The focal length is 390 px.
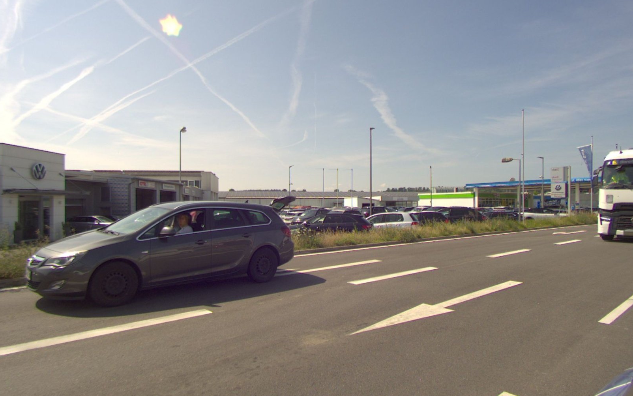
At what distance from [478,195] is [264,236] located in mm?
72444

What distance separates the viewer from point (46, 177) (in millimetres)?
21745

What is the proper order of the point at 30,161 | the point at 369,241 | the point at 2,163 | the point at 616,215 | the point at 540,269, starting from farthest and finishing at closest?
the point at 30,161 → the point at 2,163 → the point at 616,215 → the point at 369,241 → the point at 540,269

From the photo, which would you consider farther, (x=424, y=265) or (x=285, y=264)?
(x=424, y=265)

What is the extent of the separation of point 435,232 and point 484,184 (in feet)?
197

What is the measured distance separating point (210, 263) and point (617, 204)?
704 inches

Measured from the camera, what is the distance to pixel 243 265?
693 centimetres

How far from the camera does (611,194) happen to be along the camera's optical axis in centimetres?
1733

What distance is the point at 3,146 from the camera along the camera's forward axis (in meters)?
18.9

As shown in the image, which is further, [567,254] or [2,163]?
[2,163]

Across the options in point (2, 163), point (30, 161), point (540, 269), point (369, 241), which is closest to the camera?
point (540, 269)

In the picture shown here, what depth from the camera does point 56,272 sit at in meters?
5.45

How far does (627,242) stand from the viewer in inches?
641

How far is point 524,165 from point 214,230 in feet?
87.4

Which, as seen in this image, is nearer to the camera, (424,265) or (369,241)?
(424,265)

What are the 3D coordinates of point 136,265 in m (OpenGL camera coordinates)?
(-2.66, -0.96, -5.60)

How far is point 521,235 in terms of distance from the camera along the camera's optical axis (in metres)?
18.7

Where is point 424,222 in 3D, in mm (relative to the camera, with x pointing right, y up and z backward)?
(4886, -1085, -18279)

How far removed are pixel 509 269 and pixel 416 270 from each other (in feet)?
7.26

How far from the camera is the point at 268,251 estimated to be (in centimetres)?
733

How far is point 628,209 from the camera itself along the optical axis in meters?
17.0

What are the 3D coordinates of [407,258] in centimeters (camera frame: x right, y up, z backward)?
(240, -156, -1061)

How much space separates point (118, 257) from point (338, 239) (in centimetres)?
829
